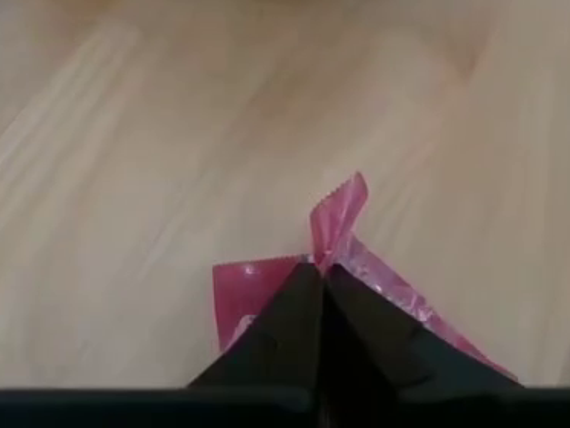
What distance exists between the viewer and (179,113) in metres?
0.093

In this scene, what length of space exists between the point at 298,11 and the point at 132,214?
5.3cm

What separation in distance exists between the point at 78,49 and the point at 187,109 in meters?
0.025

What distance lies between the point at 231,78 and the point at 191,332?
0.158ft

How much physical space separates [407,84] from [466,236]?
0.032 meters

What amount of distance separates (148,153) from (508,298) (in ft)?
0.229

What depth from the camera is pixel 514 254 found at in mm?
90

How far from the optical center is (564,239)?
0.297ft

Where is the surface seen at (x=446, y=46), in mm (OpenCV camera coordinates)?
(33, -34, 100)

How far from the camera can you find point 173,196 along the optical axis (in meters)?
0.089

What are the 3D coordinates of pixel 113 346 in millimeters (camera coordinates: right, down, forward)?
(-29, 22, 83)

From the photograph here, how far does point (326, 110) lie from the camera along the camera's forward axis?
0.314 feet

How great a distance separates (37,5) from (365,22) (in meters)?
0.067

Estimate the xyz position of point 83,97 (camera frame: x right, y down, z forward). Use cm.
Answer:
(-3.9, -2.2, 9.3)

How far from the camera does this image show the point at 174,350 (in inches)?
3.32

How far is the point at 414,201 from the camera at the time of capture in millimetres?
92

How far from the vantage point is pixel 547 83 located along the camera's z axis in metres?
0.098

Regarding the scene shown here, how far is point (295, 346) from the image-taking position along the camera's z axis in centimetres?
6.9
